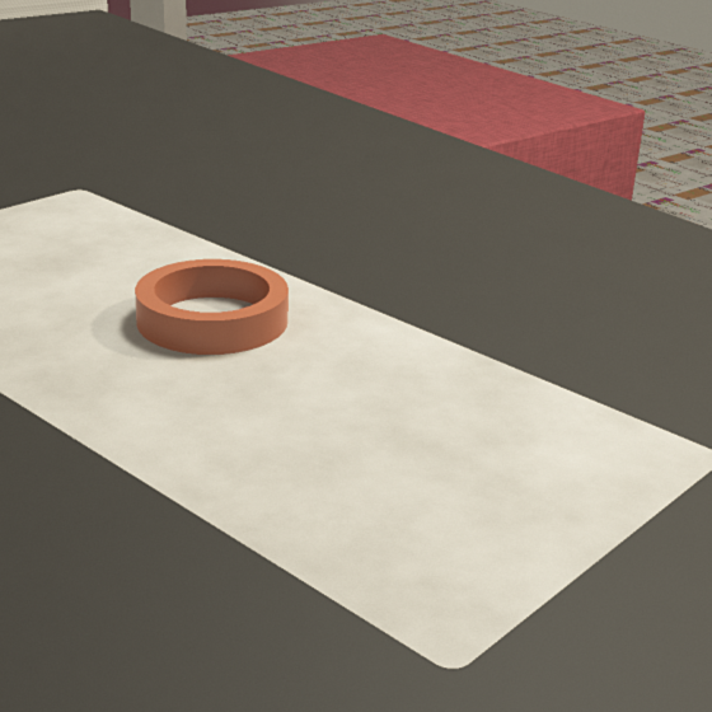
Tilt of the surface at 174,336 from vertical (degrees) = 0 deg
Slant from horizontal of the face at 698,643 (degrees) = 0 deg
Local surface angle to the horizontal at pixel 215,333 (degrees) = 90 deg
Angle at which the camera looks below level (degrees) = 27 deg
